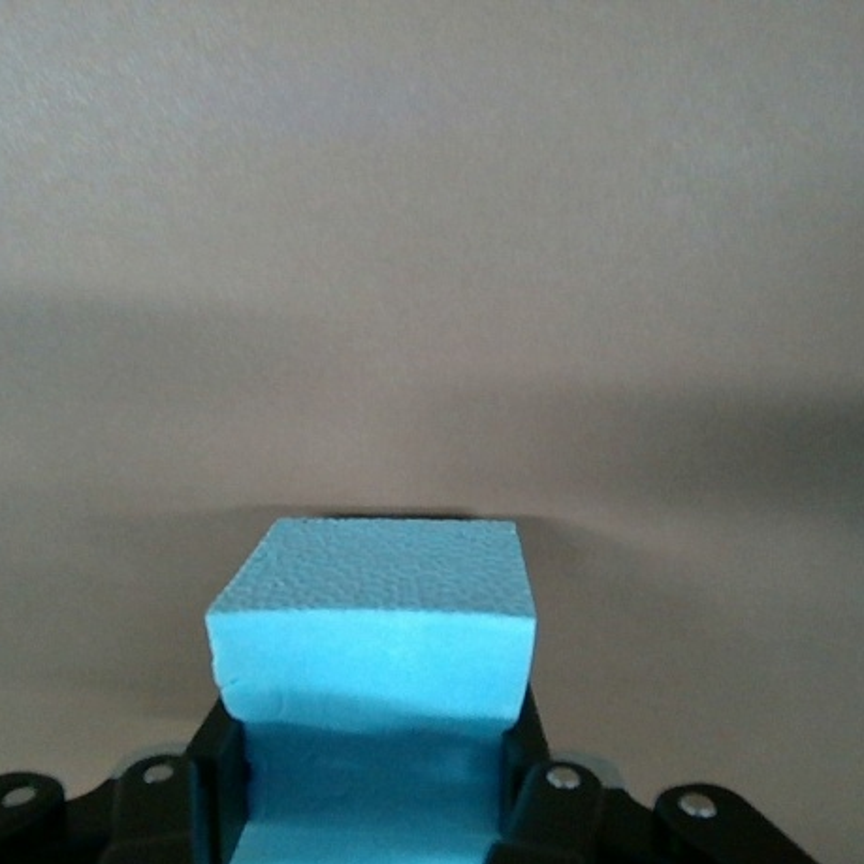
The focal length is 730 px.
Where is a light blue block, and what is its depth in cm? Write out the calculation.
Pixel: (371, 640)
Opposite edges: (232, 711), (516, 711)
Span in pixels = 516 - 232 = 284 px
Physical span ≈ 5.3 cm
Depth = focal length * physical span / span in pixels = 730 * 5.3 / 284 = 13.6 cm
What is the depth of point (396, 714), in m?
0.132
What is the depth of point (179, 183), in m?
0.177
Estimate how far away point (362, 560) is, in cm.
15.1
